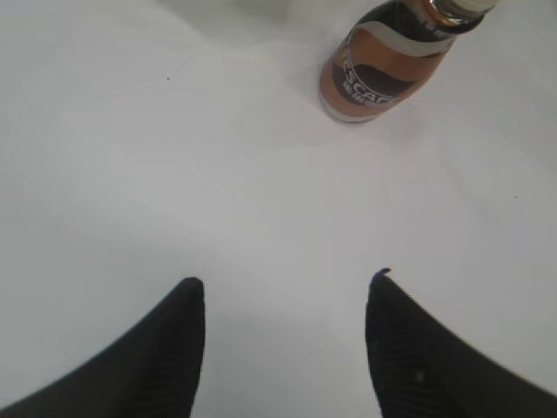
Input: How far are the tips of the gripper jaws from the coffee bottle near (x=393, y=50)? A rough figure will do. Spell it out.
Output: seventeen centimetres
